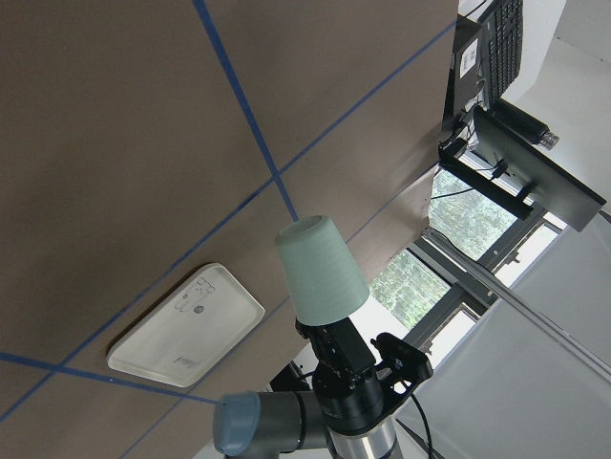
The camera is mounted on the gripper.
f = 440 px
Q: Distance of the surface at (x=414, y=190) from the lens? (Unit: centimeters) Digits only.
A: 111.0
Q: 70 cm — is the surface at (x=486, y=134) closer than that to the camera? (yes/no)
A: No.
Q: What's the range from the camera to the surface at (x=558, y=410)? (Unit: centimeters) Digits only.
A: 231.6
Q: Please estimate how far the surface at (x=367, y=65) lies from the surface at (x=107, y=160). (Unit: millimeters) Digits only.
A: 385
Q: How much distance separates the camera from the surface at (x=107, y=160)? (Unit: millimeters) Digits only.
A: 439
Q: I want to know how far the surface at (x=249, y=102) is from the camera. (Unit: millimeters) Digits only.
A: 523
